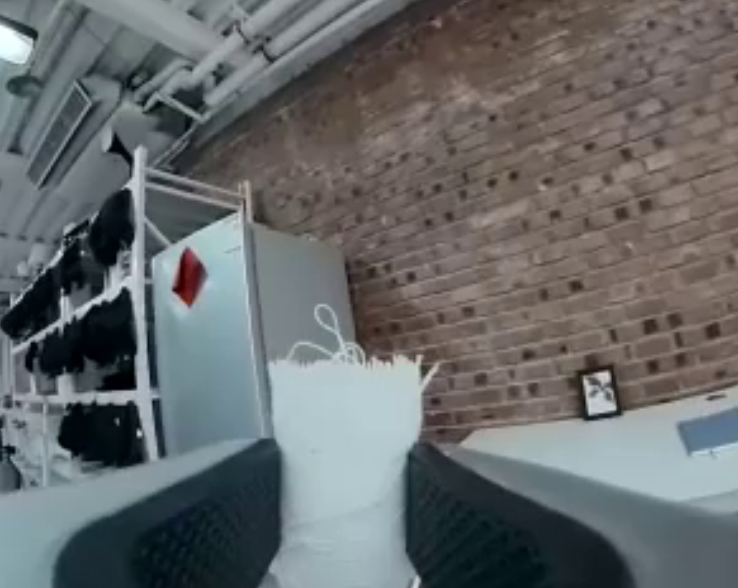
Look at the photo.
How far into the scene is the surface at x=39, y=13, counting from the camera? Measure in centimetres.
Somewhere near 123.4 cm.
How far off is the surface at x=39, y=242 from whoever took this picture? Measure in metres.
Looks like 3.673 m.
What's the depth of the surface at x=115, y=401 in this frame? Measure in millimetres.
1310 mm from the camera.
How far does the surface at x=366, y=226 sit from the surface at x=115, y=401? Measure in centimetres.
Straight line: 122.6 cm.
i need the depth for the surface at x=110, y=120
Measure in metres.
About 1.770 m from the camera.
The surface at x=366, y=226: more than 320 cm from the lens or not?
no
